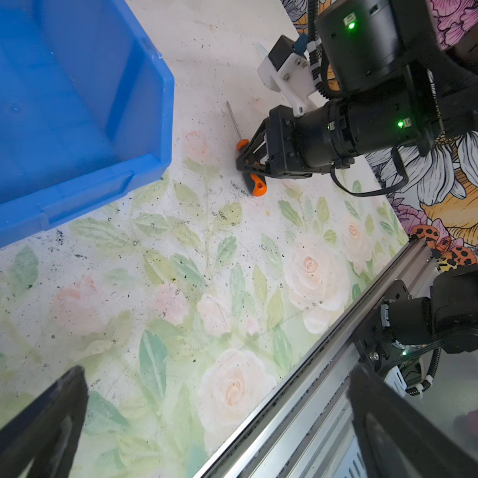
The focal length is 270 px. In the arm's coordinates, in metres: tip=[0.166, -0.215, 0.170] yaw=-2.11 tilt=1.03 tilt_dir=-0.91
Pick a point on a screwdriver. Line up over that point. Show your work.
Screwdriver: pixel (257, 185)
Going straight down, the gripper lands at: (116, 380)
Offset right in the image ≈ 0.145 m
Offset up in the image ≈ 0.219 m
Image right, in the arm's axes = (cos(yaw), sin(yaw)) = (cos(-2.11), sin(-2.11)) = (-0.513, -0.858)
Image up, in the arm's axes = (-sin(yaw), cos(yaw)) = (0.858, -0.513)
Move = offset right × image right + offset up × image up = 0.145 × (-0.513, -0.858) + 0.219 × (0.858, -0.513) = (0.114, -0.237) m
New position = tip + move = (0.166, -0.215) + (0.114, -0.237) = (0.280, -0.452) m
Distance to move = √(0.114² + (-0.237)²) = 0.263 m
Lined up to begin with (within 0.02 m)? 0.263 ≥ 0.02, so no
